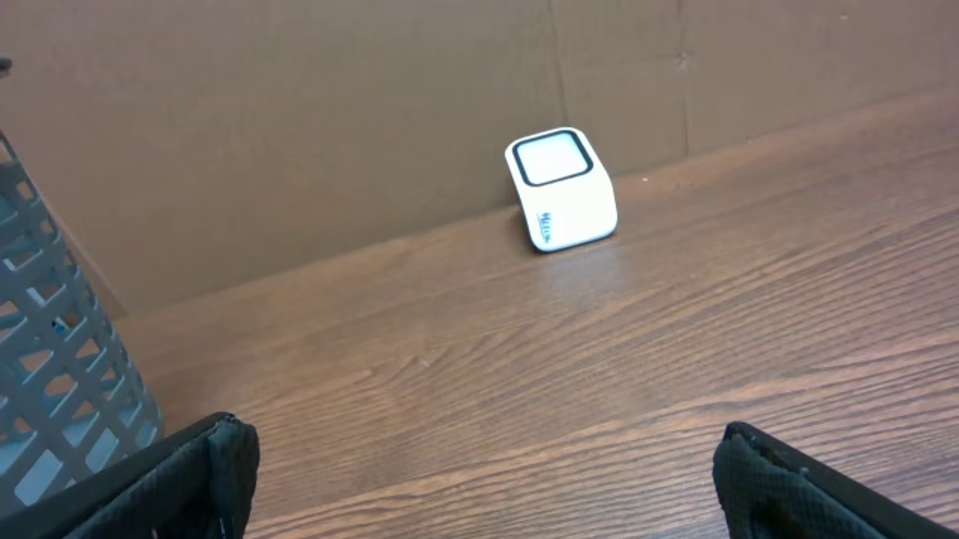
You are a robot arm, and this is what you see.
How far does the arm still need to advance before the fingertips are even with the grey plastic lattice basket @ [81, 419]?

13.3 centimetres

Does the end effector need a leftward or rightward shift to align with the grey plastic lattice basket?

left

